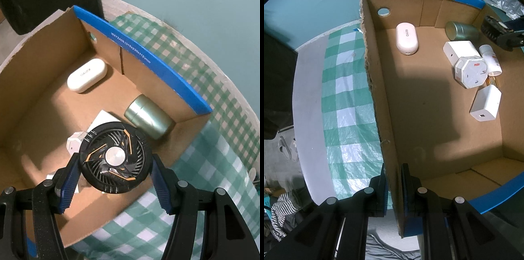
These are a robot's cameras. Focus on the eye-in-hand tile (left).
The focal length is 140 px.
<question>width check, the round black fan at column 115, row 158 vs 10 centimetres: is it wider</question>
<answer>No</answer>
